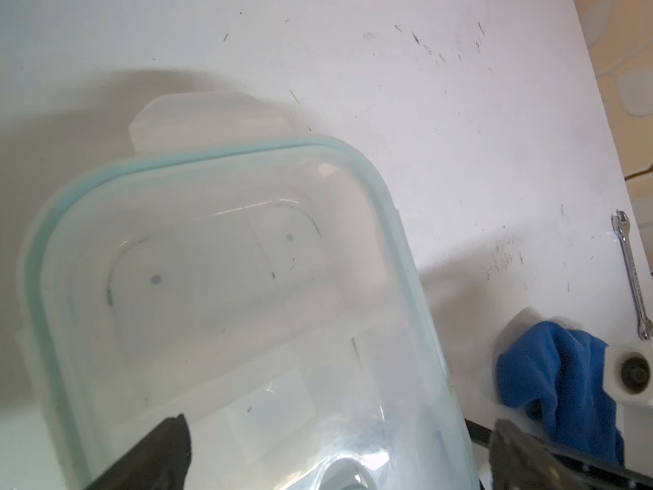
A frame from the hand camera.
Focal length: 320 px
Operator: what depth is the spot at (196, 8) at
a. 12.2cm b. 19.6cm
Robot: b. 19.6cm
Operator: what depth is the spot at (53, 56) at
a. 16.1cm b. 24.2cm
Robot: a. 16.1cm
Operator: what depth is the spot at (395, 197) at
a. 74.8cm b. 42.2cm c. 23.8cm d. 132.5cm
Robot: c. 23.8cm
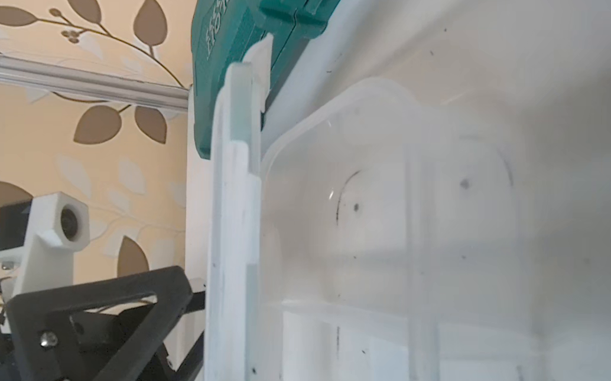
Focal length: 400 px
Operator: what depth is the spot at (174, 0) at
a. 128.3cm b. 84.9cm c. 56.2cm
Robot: c. 56.2cm
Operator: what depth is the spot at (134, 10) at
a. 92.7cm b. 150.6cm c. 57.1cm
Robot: c. 57.1cm
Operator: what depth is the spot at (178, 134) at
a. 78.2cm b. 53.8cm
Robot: a. 78.2cm
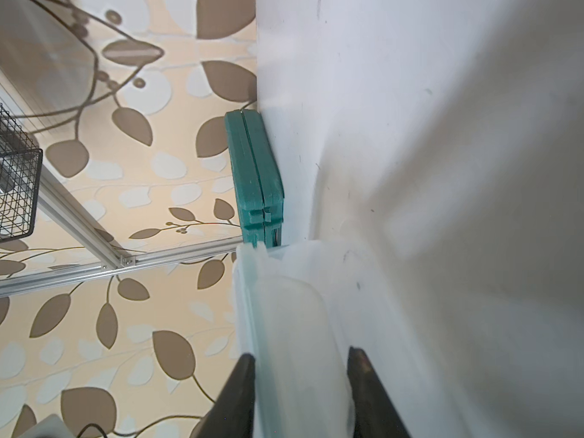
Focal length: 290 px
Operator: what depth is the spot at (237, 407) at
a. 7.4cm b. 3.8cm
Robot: a. 7.4cm
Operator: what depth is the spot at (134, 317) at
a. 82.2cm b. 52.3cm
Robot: a. 82.2cm
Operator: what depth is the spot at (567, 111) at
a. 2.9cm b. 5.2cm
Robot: b. 5.2cm
